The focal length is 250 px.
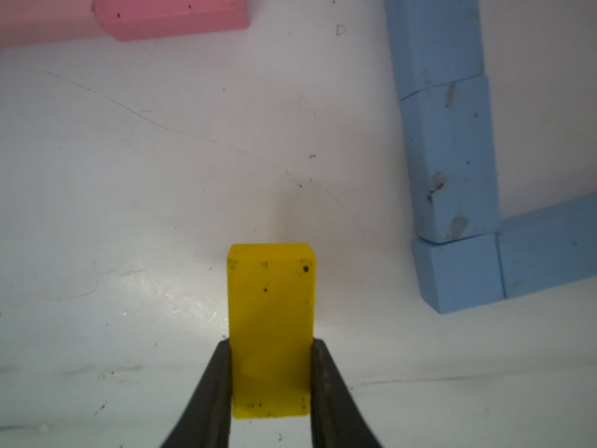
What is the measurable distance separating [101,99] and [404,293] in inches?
6.76

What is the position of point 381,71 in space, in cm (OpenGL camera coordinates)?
(3.7, 6.5, -11.7)

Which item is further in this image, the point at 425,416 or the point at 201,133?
the point at 425,416

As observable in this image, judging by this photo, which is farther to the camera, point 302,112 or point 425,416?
point 425,416

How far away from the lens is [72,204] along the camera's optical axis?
0.362 feet

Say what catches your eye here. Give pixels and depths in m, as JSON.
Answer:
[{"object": "yellow oblong block", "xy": [271, 310], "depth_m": 0.081}]

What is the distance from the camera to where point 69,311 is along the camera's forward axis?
4.72 inches

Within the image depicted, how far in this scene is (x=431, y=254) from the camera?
12.0cm

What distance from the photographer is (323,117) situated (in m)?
0.12

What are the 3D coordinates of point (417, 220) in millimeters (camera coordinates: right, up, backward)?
(56, 2, -128)

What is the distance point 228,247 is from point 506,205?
13.7 centimetres

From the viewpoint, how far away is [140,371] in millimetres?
130

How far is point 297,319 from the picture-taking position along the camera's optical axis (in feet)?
0.27

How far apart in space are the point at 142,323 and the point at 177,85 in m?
0.11

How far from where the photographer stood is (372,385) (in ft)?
0.48

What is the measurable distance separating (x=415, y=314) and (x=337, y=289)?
0.140 ft

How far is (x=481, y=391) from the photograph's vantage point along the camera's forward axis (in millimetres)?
151
